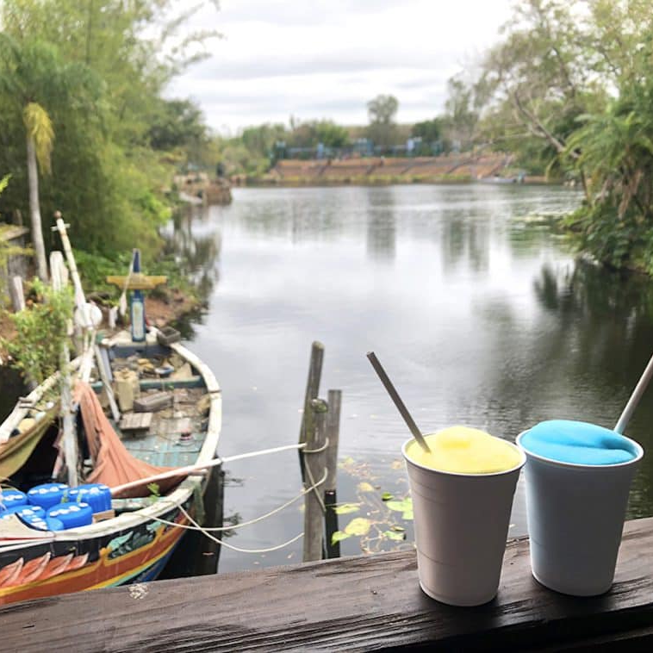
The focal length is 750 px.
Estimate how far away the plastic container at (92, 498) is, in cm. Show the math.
Endpoints: (67, 497), (111, 497)
True size: about 22.6 cm
Size in pixels = 111 - 67 = 44 px
Distance = focal length * true size / size in pixels = 750 * 22.6 / 44 = 385.2 cm
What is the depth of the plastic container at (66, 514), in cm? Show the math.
Endpoints: (45, 519), (92, 512)
True size: about 22.4 cm
Size in pixels = sqrt((92 - 45)^2 + (519 - 512)^2) = 48 px
Distance = focal length * true size / size in pixels = 750 * 22.4 / 48 = 350.0 cm
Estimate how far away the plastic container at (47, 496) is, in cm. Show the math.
Endpoints: (27, 496), (68, 488)
True size: about 21.2 cm
Size in pixels = sqrt((68 - 27)^2 + (496 - 488)^2) = 42 px
Distance = focal length * true size / size in pixels = 750 * 21.2 / 42 = 378.6 cm
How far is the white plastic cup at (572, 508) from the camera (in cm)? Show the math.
Endpoints: (579, 421), (579, 597)
True size: about 17.4 cm
Size in pixels = 597 - 421 = 176 px
Distance = focal length * true size / size in pixels = 750 * 17.4 / 176 = 74.1 cm
